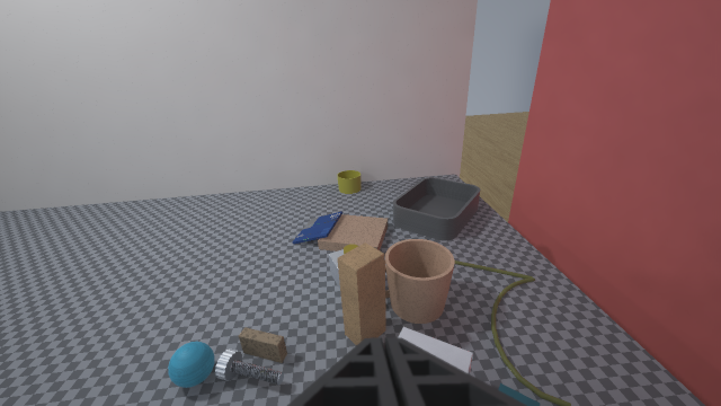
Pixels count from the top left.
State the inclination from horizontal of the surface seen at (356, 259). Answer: 0 degrees
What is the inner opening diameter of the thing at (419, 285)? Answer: 7.6 cm
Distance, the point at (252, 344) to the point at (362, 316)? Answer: 12.7 cm
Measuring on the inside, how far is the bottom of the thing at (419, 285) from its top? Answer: 7.3 cm
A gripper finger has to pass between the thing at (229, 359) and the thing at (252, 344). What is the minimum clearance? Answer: 1.0 cm
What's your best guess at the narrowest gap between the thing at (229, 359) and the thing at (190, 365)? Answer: 0.7 cm
